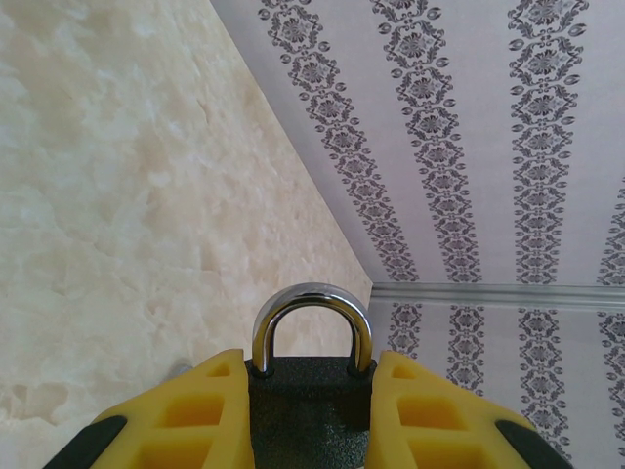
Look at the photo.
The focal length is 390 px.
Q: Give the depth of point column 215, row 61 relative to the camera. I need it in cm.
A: 44.4
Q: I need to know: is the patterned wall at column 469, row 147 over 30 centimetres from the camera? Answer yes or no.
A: yes
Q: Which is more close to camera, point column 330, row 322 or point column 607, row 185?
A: point column 607, row 185
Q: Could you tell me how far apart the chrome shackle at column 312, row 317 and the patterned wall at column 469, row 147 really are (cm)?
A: 35.6
